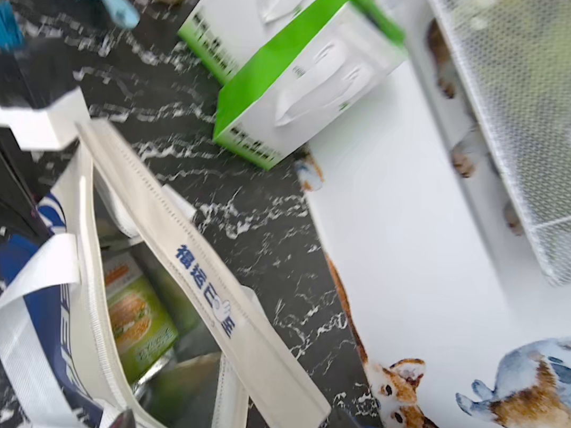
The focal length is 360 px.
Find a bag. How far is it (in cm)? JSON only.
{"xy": [337, 50], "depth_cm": 42.3}
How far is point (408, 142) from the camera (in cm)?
56.0
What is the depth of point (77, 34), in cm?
48.2
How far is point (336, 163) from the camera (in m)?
0.657
